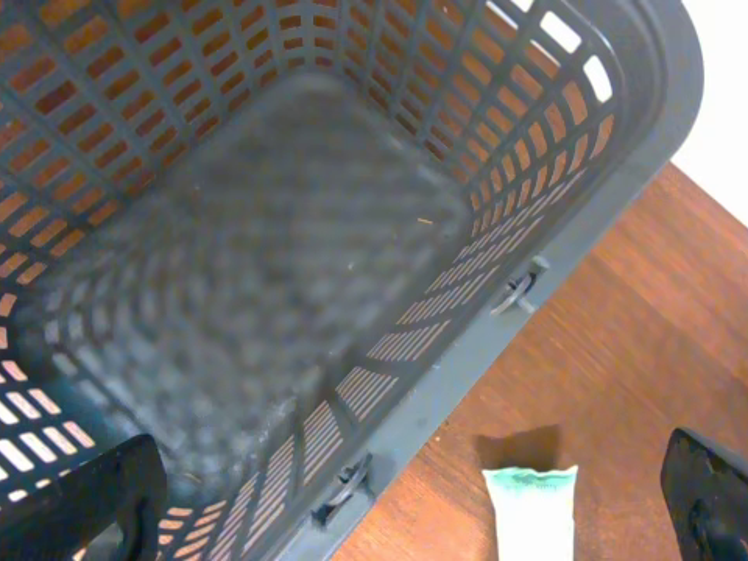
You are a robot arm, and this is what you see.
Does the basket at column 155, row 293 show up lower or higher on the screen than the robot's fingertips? higher
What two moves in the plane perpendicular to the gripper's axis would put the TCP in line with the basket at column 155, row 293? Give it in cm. 22.2cm to the left / 12.2cm down
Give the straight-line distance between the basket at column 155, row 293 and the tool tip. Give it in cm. approx. 39.6cm
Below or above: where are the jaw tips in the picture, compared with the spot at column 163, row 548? above
